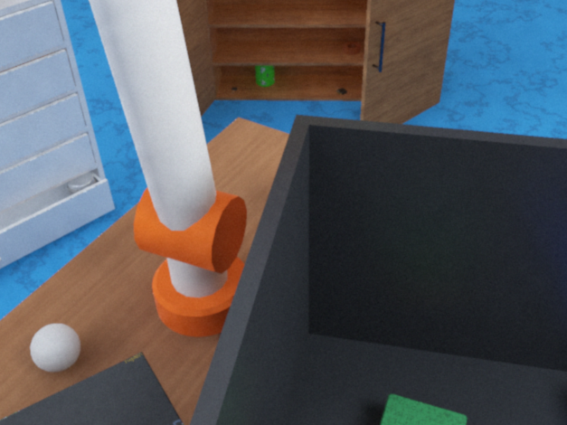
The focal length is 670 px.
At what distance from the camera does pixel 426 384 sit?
21.36 inches

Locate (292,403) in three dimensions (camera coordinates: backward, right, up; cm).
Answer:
(-52.7, 0.7, -15.0)

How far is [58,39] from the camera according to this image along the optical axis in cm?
172.1

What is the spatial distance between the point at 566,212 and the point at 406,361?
0.189 meters

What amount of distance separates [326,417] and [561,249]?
0.215 m

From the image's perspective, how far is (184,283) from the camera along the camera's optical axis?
567mm

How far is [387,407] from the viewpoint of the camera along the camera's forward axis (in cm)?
49.7

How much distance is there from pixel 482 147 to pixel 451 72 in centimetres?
234.7

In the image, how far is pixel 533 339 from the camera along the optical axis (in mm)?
532

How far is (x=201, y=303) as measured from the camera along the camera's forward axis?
0.571m

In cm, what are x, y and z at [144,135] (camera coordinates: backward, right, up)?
(-45.1, -9.4, 5.2)

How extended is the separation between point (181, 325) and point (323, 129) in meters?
0.234

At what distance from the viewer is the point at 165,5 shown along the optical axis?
39.2cm

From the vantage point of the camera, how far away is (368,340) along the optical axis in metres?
0.574

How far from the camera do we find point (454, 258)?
492 millimetres

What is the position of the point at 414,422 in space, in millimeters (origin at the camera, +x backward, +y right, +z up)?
(-487, 95, -152)

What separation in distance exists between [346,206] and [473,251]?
97mm
